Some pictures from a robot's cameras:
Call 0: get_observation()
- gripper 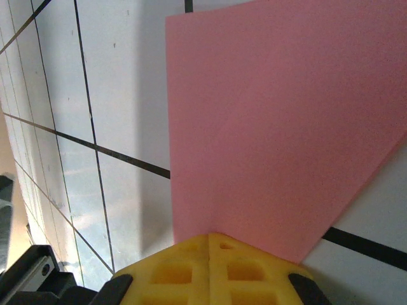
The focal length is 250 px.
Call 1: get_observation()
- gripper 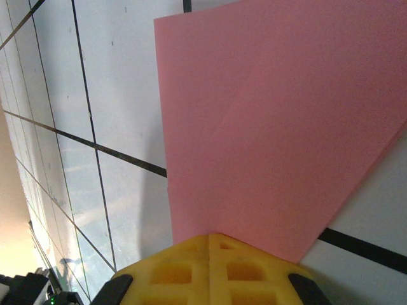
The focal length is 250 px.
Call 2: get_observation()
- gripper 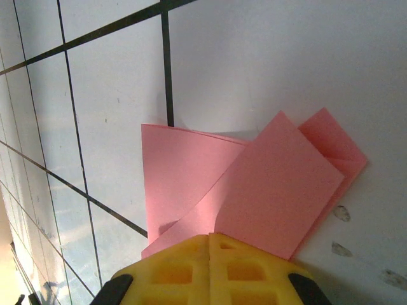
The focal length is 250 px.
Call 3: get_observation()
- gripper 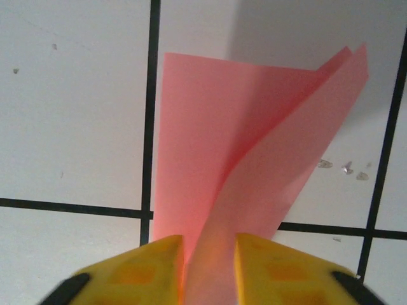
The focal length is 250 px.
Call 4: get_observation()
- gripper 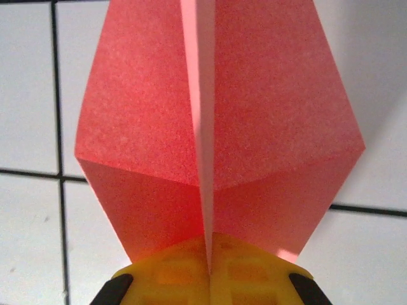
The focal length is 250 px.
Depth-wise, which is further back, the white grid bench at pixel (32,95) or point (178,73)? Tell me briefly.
Probably the white grid bench at pixel (32,95).
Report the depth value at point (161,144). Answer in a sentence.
It's roughly 6.6 centimeters from the lens.
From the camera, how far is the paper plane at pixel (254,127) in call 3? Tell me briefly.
Approximately 10.0 centimeters.
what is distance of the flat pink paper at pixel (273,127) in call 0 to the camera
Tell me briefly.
6.6 centimeters, roughly.
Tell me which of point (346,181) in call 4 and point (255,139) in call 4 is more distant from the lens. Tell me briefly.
Farther: point (346,181) in call 4
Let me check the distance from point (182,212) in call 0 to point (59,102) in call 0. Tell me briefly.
Roughly 16.4 centimeters.
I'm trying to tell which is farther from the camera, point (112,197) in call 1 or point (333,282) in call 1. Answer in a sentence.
Point (112,197) in call 1 is further.
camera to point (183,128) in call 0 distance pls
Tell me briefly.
Maybe 9.4 centimeters.
